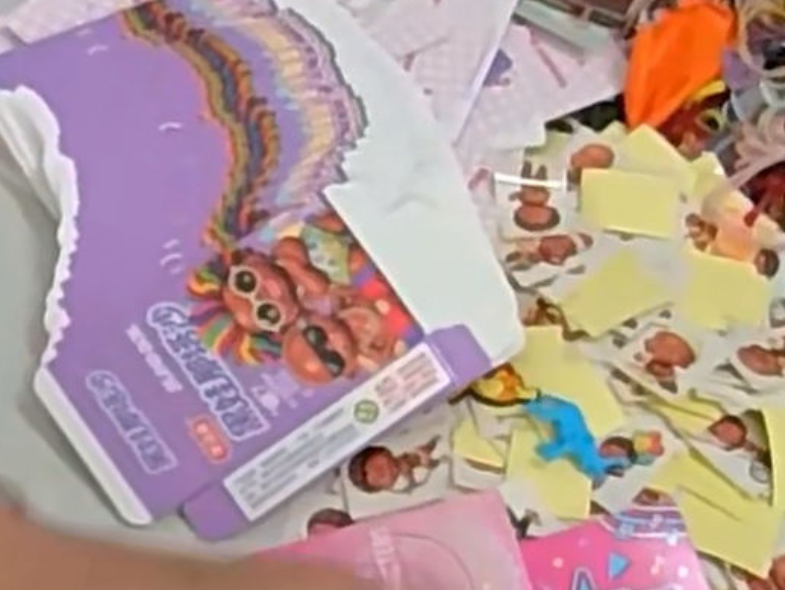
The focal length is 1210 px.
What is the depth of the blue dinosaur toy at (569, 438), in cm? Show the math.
Edges: (528, 399), (602, 479)
Actual size ≈ 3.9 cm
Size in the image = √((602 − 528)² + (479 − 399)²) = 109 px
Distance = focal length × actual size / size in the image = 1210 × 3.9 / 109 = 43.3 cm
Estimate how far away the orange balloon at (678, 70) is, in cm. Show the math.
Edges: (662, 7), (661, 128)
Actual size ≈ 5.4 cm
Size in the image = √((662 − 661)² + (128 − 7)²) = 121 px
Distance = focal length × actual size / size in the image = 1210 × 5.4 / 121 = 54.0 cm
